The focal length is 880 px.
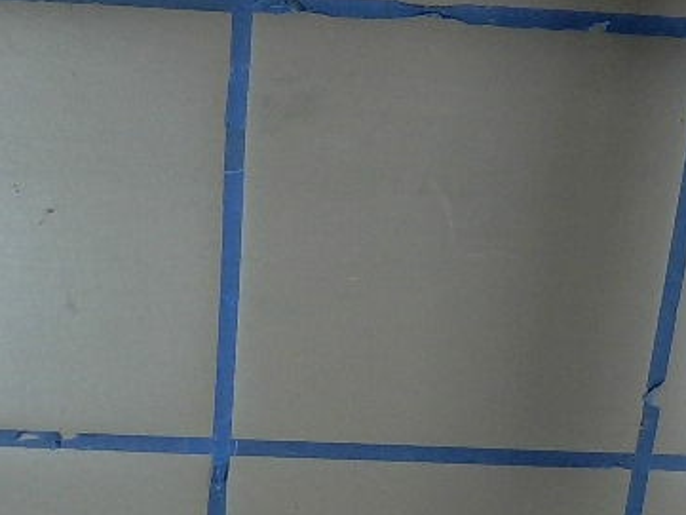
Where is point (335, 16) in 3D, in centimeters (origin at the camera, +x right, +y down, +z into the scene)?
(-0.4, -11.9, 43.0)

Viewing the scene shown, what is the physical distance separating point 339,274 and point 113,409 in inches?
5.68

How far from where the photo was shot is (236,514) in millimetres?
501

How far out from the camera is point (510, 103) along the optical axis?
1.471 ft

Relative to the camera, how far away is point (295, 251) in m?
0.461

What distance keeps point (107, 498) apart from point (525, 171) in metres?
0.291

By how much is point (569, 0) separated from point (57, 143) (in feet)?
0.870

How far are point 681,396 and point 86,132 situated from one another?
353 mm

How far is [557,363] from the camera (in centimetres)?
49.1

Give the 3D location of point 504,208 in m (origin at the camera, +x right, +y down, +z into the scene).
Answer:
(0.084, -0.026, 0.463)

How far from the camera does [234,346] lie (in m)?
0.474

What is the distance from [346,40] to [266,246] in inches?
4.44

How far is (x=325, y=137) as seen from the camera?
1.463 ft

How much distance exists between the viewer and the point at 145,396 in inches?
18.79

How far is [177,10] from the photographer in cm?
42.3

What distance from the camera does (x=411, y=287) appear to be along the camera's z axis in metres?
0.472

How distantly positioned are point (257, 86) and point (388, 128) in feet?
0.229

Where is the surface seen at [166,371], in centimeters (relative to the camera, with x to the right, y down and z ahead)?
(-9.6, 6.2, 47.4)
